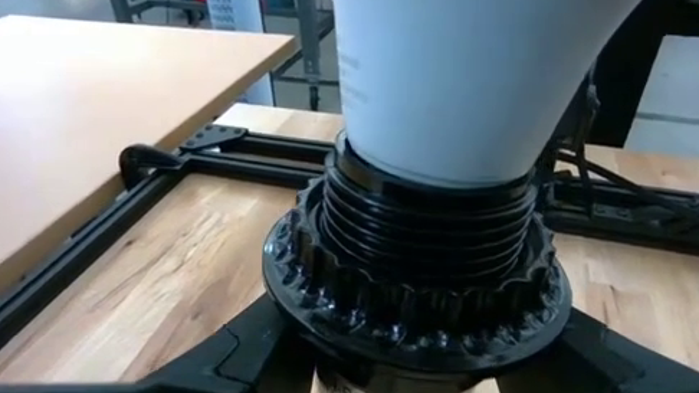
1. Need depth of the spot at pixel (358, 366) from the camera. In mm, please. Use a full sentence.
The spot at pixel (358, 366) lies at roughly 70 mm from the camera.
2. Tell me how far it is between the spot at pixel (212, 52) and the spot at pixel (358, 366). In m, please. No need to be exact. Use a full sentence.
The direct distance between the spot at pixel (212, 52) and the spot at pixel (358, 366) works out to 0.87 m.
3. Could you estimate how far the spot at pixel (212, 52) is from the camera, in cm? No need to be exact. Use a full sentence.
In this image, the depth of the spot at pixel (212, 52) is roughly 85 cm.
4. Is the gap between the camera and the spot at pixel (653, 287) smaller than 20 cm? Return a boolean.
false
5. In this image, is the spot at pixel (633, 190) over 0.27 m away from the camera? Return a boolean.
true
